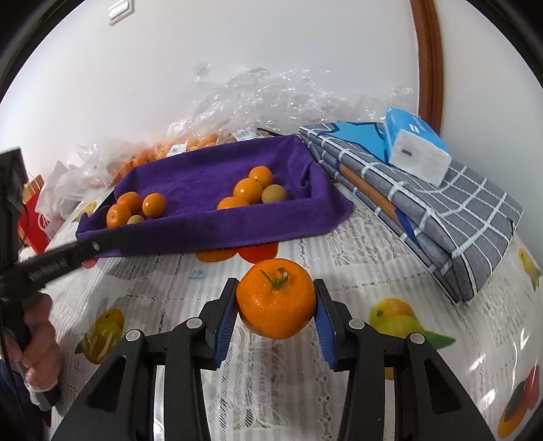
What's the spatial distance between the surface at <275, 248> and the surface at <311, 404> (m)?

That's roughly 0.137 meters.

The surface at <147, 79> further away than the surface at <246, 395>?

Yes

Does the surface at <345, 242> appear deeper in the image than the surface at <311, 404>?

Yes

From this vantage point, how far off is the surface at <275, 248> (m)?

About 0.194 meters from the camera.

Find the depth of the surface at <169, 209>. (Unit: m)

Estimated at 0.261 meters.

Estimate, in the real 3D scene, the distance from the surface at <352, 264> to the surface at <169, 209>. (Unit: m)

I'd say 0.239 meters.

Would you say the surface at <352, 264> lies more than 0.3 meters from where the camera is?

No

